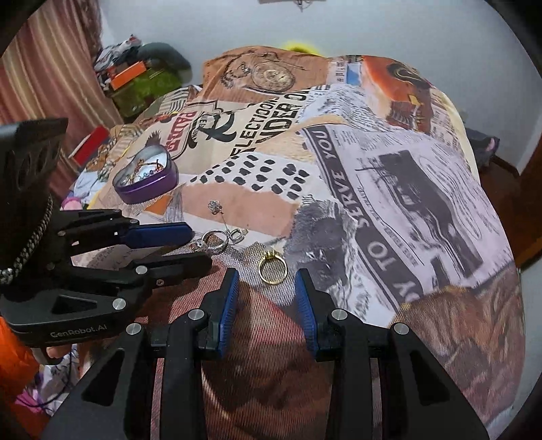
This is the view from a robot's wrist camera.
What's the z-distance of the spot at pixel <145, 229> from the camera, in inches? That's 5.4 in.
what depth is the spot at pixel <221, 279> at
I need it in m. I'd estimate 0.136 m.
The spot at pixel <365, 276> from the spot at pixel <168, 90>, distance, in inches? Roughly 74.1 in.
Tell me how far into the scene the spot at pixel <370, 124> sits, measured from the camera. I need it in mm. That's 257 mm.
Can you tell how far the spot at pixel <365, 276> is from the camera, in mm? 128 mm, roughly.
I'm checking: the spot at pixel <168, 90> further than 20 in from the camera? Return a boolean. True
